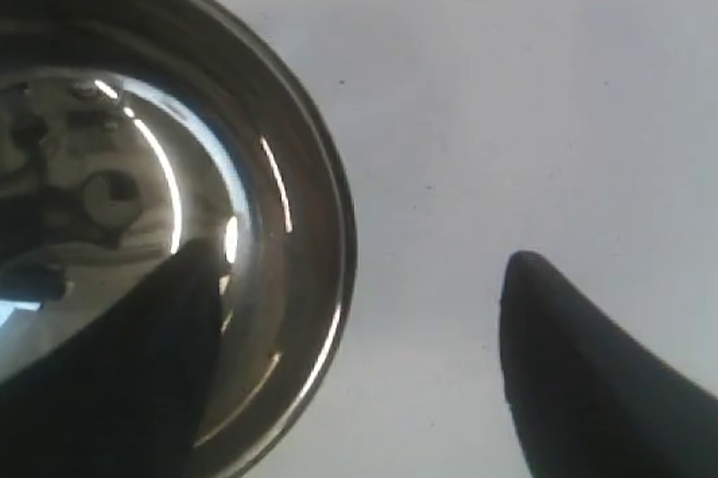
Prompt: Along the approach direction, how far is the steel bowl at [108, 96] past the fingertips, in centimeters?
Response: approximately 5.2 centimeters

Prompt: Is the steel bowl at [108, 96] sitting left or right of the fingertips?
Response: left

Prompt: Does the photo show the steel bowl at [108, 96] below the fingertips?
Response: no

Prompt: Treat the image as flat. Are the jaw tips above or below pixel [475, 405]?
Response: above

